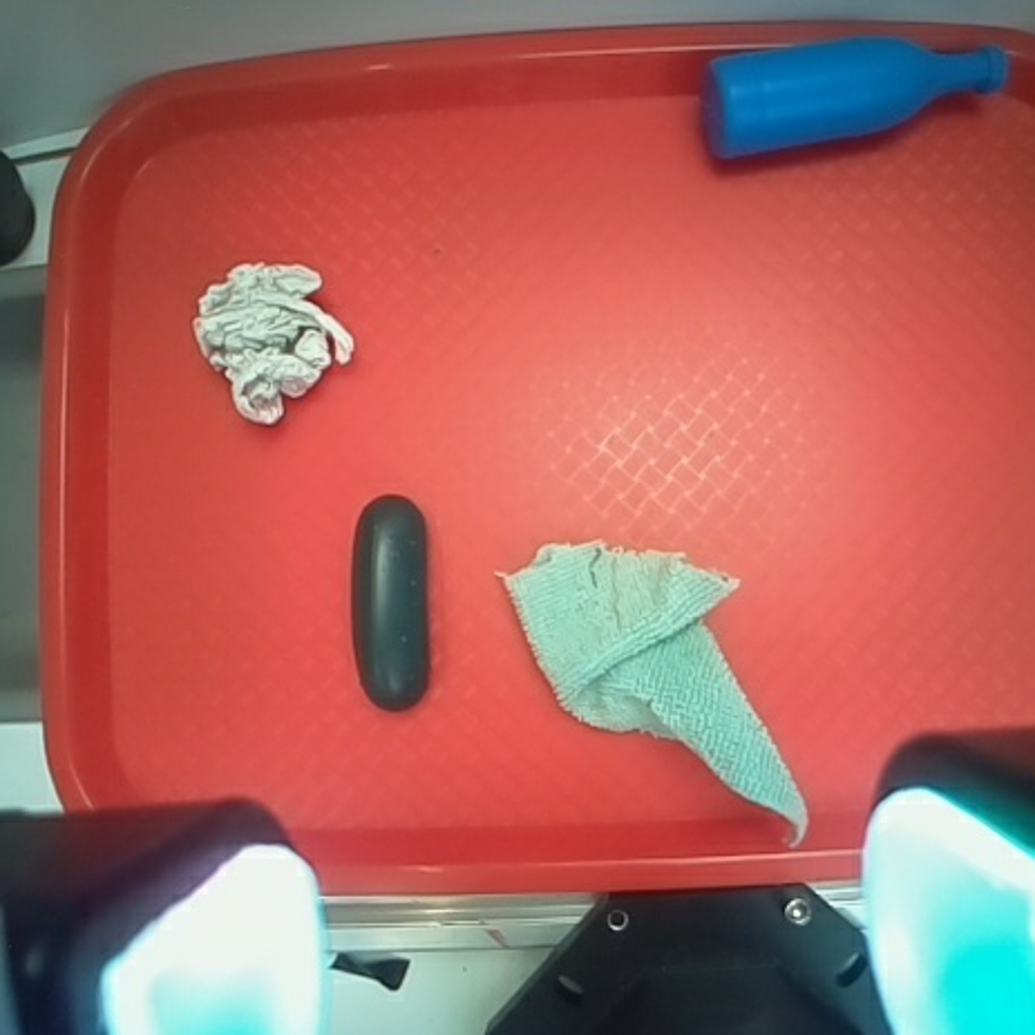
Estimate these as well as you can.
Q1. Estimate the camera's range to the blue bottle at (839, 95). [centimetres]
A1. The distance between the lens and the blue bottle at (839, 95) is 27.5 centimetres.

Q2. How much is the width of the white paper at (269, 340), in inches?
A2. In reality, the white paper at (269, 340) is 1.9 inches wide.

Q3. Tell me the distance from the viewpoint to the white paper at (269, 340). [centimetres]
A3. The camera is separated from the white paper at (269, 340) by 28.5 centimetres.

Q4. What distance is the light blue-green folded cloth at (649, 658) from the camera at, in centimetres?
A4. The z-distance from the camera to the light blue-green folded cloth at (649, 658) is 27.0 centimetres.

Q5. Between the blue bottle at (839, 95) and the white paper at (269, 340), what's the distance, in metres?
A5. Taking depth into account, the blue bottle at (839, 95) and the white paper at (269, 340) are 0.241 metres apart.

